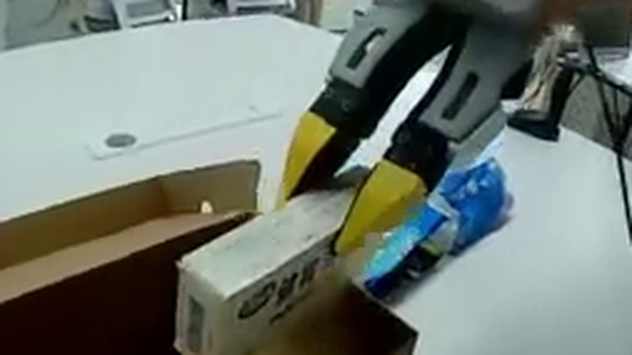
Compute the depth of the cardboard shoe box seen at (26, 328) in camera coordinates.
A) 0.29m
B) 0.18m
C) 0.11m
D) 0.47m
A
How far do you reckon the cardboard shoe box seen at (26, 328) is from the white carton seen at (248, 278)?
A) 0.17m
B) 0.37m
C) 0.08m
A
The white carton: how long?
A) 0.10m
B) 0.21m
A
